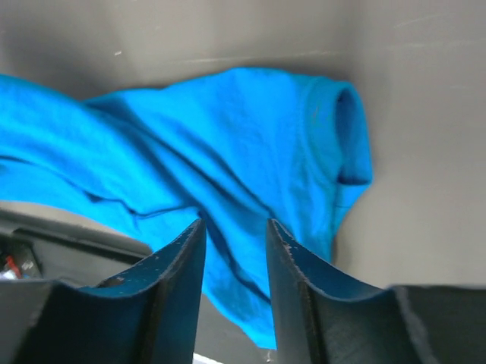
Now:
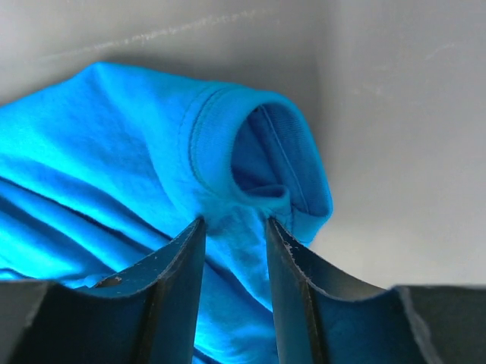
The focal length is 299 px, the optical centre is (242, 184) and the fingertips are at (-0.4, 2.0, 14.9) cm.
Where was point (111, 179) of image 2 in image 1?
[224, 141]
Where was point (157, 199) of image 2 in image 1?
[253, 158]
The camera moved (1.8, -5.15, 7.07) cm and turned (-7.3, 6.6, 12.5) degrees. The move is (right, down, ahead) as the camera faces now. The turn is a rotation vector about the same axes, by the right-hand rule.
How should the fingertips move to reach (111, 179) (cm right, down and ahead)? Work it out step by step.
In image 1: (224, 141)
Lens distortion: small
Corrected for the turn = (224, 141) rotated by (7.3, -6.6, -12.5) degrees = (175, 109)
Parallax in y = 109 - 179 = -70 px
Pixels from centre = 109 - 184 = -75 px
Depth = (focal length * move down - pixels from centre * move ahead) / parallax = (299 * (-5.15) - (-75) * 7.07) / (-70) = (-1539.85 - (-530.25)) / (-70) = -1009.6 / (-70) = 14.4 cm
Right of the camera = (x - centre x) * depth / focal length = (111 - 242) * 14.4 / 299 = -6.3 cm
Down from the camera = (y - centre y) * depth / focal length = (179 - 184) * 14.4 / 299 = -0.2 cm
From the fingertips = (right, down, depth) - fingertips = (-6.3, -0.2, 14.4) - (-0.4, 2.0, 14.9) = (-5.9, -2.2, -0.5) cm
If I closed now, would that point be between the fingertips? no
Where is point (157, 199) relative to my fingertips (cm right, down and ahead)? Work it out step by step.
In image 1: (253, 158)
Lens distortion: small
Corrected for the turn = (253, 158) rotated by (7.3, -6.6, -12.5) degrees = (208, 121)
Parallax in y = 121 - 199 = -78 px
Pixels from centre = 121 - 184 = -63 px
Depth = (focal length * move down - pixels from centre * move ahead) / parallax = (299 * (-5.15) - (-63) * 7.07) / (-78) = (-1539.85 - (-445.41)) / (-78) = -1094.44 / (-78) = 14.0 cm
Right of the camera = (x - centre x) * depth / focal length = (157 - 242) * 14.0 / 299 = -4.0 cm
Down from the camera = (y - centre y) * depth / focal length = (199 - 184) * 14.0 / 299 = 0.7 cm
From the fingertips = (right, down, depth) - fingertips = (-4.0, 0.7, 14.0) - (-0.4, 2.0, 14.9) = (-3.6, -1.3, -0.9) cm
If I closed now, would that point be between the fingertips? maybe
